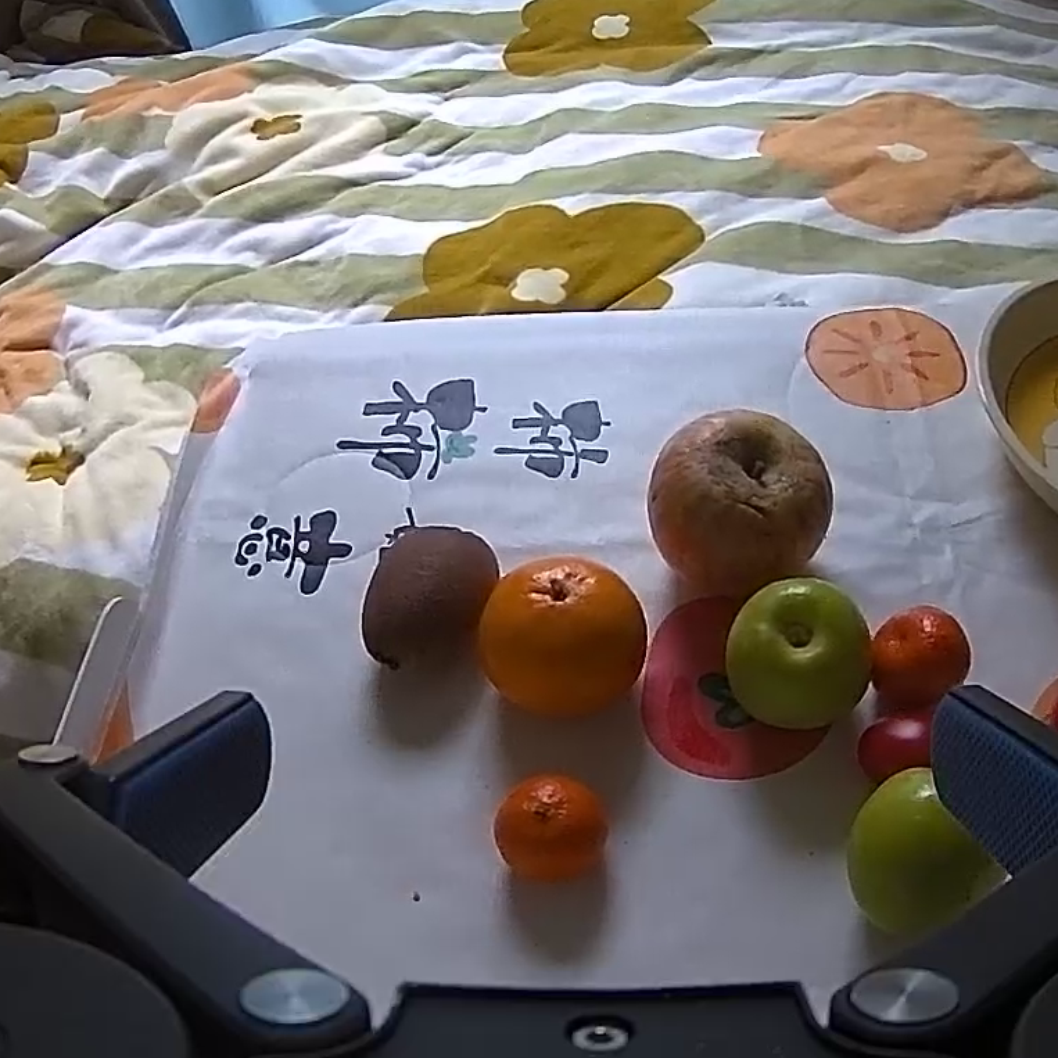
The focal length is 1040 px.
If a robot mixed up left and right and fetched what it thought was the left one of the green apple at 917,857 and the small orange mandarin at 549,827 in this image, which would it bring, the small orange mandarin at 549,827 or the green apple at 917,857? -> the green apple
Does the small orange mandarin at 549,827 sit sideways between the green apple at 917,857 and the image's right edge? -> no
